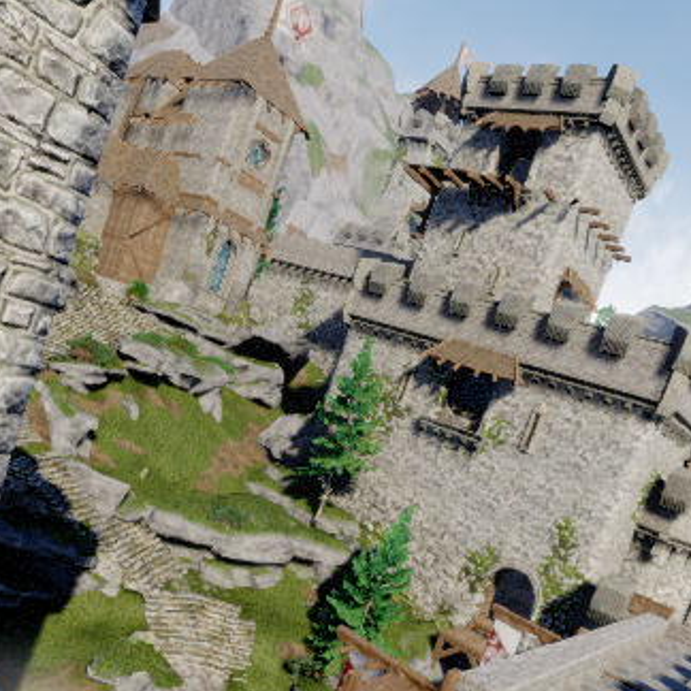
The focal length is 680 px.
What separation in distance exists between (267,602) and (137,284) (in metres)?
26.1

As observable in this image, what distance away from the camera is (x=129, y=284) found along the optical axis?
50.6 meters

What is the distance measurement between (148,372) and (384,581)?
58.8 ft

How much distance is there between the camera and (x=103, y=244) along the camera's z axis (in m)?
51.3

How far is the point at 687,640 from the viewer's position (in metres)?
31.3

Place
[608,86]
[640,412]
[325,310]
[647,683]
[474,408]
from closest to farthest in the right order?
[647,683], [640,412], [474,408], [608,86], [325,310]

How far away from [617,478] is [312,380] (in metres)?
31.4

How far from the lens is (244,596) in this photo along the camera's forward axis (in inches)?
1245

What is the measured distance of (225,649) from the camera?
27662 millimetres

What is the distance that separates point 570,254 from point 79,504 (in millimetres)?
33168

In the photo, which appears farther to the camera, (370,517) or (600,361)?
(370,517)

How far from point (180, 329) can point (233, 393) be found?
5843 mm

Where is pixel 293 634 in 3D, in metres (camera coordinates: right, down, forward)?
(-2.44, 13.62, 30.22)

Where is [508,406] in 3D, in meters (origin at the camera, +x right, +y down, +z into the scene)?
(8.88, 3.48, 36.80)

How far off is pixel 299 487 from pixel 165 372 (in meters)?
10.4

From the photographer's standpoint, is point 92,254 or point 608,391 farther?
point 92,254

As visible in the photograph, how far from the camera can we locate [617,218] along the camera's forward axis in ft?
163

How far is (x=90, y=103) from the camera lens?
731 centimetres

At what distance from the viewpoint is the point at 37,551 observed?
2677 centimetres

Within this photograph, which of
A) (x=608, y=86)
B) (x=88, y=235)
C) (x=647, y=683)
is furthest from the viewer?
(x=88, y=235)

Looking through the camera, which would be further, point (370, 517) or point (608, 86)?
point (608, 86)

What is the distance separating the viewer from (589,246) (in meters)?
47.5

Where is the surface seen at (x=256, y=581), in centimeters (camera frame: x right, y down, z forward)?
(-436, 1171, 3225)
